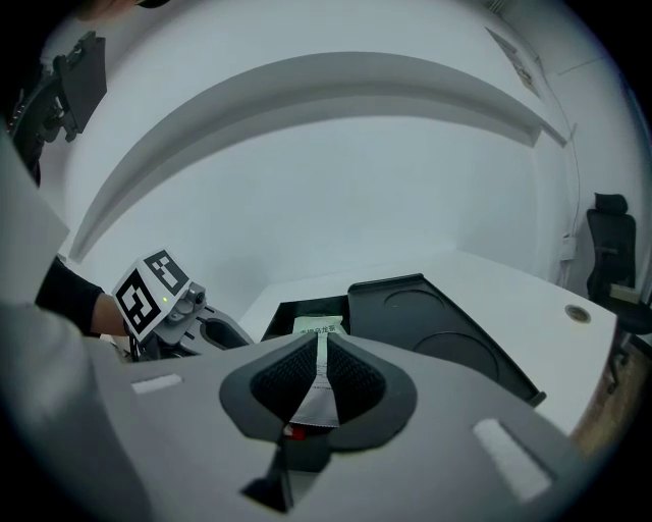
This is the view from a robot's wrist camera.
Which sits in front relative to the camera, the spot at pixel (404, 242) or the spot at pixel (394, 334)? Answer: Going with the spot at pixel (394, 334).
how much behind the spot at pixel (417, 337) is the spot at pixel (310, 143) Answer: I'd say 0.328 meters.
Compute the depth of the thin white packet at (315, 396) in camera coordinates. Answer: I'd say 0.141 meters.
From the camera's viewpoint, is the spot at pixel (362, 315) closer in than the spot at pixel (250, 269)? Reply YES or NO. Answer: YES
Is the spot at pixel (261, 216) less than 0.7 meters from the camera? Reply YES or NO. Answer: YES
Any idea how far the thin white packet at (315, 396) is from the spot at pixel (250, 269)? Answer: roughly 0.533 meters
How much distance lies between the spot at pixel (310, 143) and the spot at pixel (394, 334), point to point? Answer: It's about 0.596 meters.
